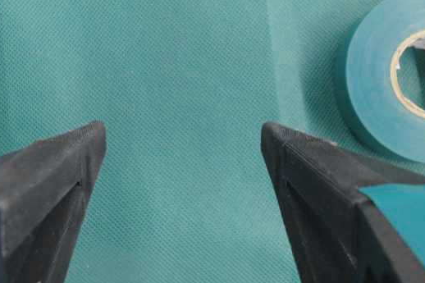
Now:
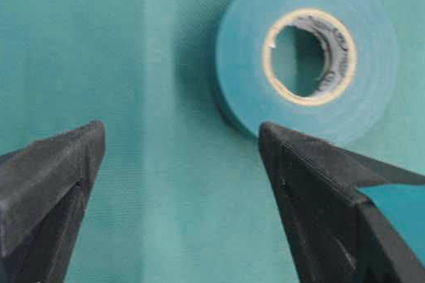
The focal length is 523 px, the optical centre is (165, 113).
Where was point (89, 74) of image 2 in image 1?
[227, 110]
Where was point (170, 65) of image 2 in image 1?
[300, 95]
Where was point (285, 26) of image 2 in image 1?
[406, 48]
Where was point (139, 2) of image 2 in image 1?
[265, 42]
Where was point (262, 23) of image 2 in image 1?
[386, 47]
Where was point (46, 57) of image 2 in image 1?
[189, 99]
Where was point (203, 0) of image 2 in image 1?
[324, 33]
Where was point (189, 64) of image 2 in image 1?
[317, 92]
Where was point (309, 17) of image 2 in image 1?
out of view
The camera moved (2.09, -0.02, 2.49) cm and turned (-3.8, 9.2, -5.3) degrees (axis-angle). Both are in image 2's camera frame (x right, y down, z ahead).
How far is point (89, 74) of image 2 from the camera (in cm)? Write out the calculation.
Same point in image 1: (227, 110)
Lens distortion: small
Without the rotation = (227, 110) rotated by (3.8, -9.2, 5.3) degrees = (144, 77)
Shift in x = 144 - 89 = 55 px
Pixels from centre = 144 - 165 = -21 px
Depth = (focal length * move right - pixels from centre * move ahead) / shift = (523 * 2.09 - (-21) * 2.49) / 55 = (1093.07 - (-52.29)) / 55 = 1145.36 / 55 = 20.8 cm
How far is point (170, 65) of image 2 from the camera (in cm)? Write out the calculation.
Same point in image 1: (300, 95)
Lens distortion: small
Without the rotation = (300, 95) rotated by (3.8, -9.2, 5.3) degrees = (216, 70)
Shift in x = 216 - 170 = 46 px
Pixels from centre = 216 - 165 = 51 px
Depth = (focal length * move right - pixels from centre * move ahead) / shift = (523 * 2.09 - 51 * 2.49) / 46 = (1093.07 - 126.99) / 46 = 966.08 / 46 = 21.0 cm
